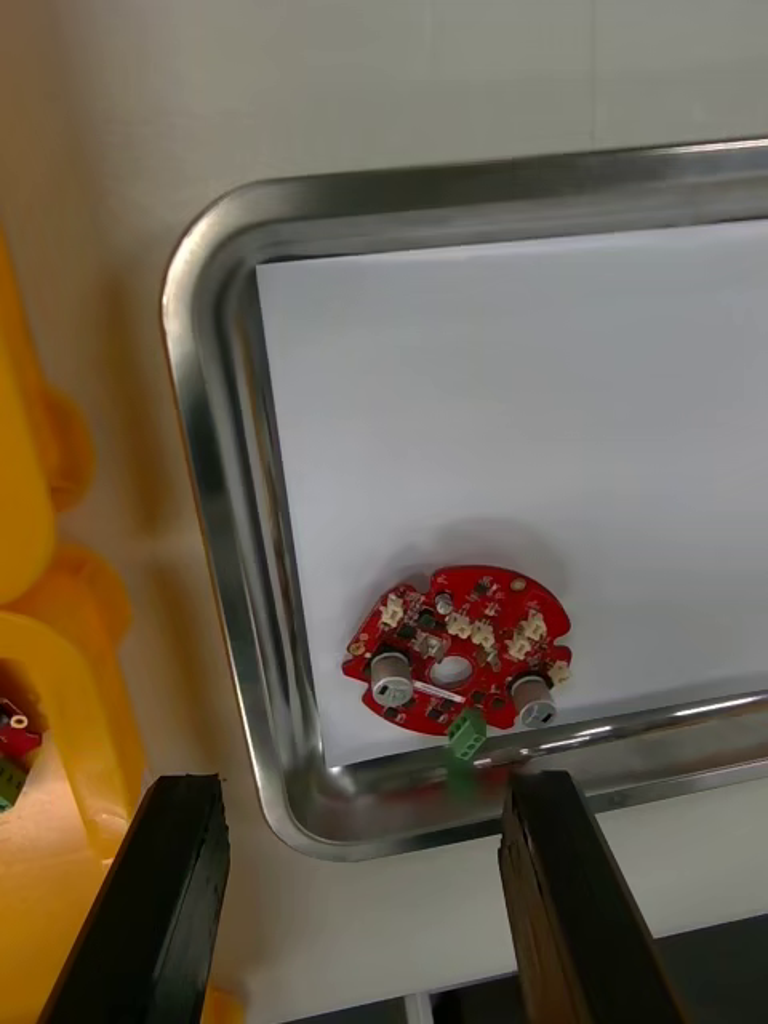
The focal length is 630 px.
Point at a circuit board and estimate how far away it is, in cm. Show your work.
Position in the image: (500, 631)
Opposite edges: (348, 651), (568, 651)
Apparent size = 568 − 348 = 220 px
Actual size ≈ 9.3 cm
Distance from the camera = focal length × actual size / apparent size = 630 × 9.3 / 220 = 26.6 cm
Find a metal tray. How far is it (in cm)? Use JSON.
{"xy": [212, 317], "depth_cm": 19.4}
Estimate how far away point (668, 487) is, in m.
0.259
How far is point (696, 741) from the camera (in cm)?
28.4
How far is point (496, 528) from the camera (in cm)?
25.3
